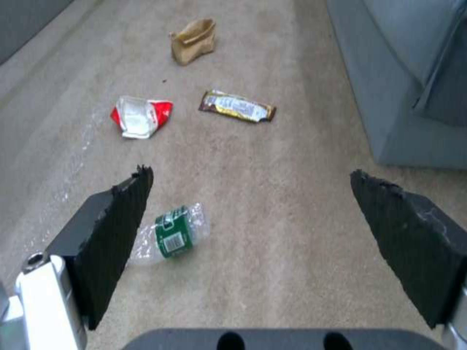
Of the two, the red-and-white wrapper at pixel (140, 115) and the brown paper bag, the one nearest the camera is the red-and-white wrapper.
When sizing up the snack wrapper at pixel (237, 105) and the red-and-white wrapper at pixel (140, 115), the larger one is the snack wrapper.
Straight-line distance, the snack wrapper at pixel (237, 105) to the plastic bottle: 14 inches.
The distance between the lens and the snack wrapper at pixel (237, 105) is 25 inches.
